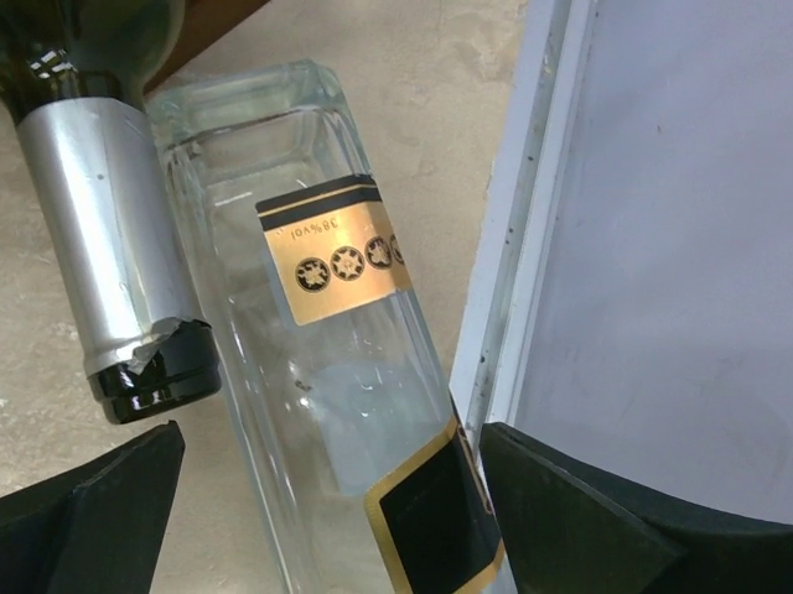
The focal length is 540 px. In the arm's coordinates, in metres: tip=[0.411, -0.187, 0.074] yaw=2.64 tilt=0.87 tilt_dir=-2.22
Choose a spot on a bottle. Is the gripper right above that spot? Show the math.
Bottle: pixel (65, 56)
Where the gripper would land: (302, 416)
Offset right in the image: about -0.063 m
Offset up in the image: about 0.084 m
Image right, in the arm's axes = (cos(yaw), sin(yaw)) = (cos(2.64), sin(2.64)) = (-0.877, 0.481)
Image up, in the arm's axes = (-sin(yaw), cos(yaw)) = (-0.481, -0.877)
Move = offset right * image right + offset up * image up = -0.063 * (-0.877, 0.481) + 0.084 * (-0.481, -0.877) = (0.015, -0.104) m
Target = tip + move = (0.411, -0.187) + (0.015, -0.104) = (0.426, -0.291) m
Distance to move = sqrt(0.015^2 + (-0.104)^2) = 0.105 m
Lined up (within 0.02 m)? 0.105 >= 0.02, so no
